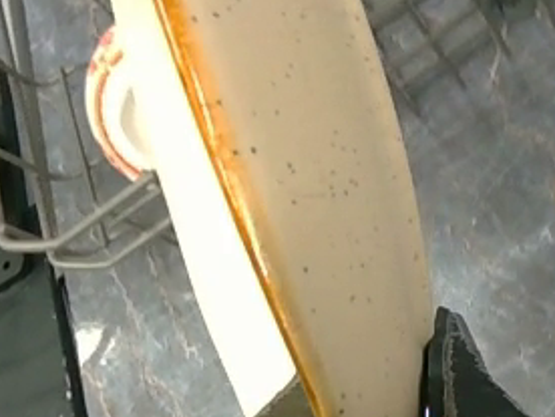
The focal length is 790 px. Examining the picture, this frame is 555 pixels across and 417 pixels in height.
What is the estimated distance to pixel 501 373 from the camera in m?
0.353

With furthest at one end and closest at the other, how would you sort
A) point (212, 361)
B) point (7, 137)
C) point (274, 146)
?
1. point (7, 137)
2. point (212, 361)
3. point (274, 146)

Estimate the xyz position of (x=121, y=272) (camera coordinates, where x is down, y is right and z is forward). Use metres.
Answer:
(0.040, -0.093, 0.504)

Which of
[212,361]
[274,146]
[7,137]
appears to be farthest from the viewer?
[7,137]

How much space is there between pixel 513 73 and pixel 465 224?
8.7 centimetres

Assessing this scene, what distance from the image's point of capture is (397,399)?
10.2cm

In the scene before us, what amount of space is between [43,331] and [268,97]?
45.9cm

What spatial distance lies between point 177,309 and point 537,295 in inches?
8.33

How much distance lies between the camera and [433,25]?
446 mm

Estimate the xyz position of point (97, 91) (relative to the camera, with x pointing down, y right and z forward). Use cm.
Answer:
(-6.0, -9.0, 42.5)

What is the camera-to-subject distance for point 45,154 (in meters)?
0.583

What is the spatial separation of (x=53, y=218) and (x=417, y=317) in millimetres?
463

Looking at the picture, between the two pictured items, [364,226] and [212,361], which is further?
[212,361]

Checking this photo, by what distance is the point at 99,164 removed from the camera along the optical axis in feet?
1.805

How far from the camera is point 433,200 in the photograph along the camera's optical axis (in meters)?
0.405

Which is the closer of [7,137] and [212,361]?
[212,361]

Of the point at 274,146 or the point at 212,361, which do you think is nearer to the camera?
the point at 274,146

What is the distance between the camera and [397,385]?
0.339 ft

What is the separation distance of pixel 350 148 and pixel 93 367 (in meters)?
0.412

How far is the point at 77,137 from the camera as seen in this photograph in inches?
22.29

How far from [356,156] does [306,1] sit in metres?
0.021

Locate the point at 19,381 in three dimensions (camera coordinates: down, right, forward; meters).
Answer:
(0.106, -0.156, 0.510)

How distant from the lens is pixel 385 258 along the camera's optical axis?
0.108m
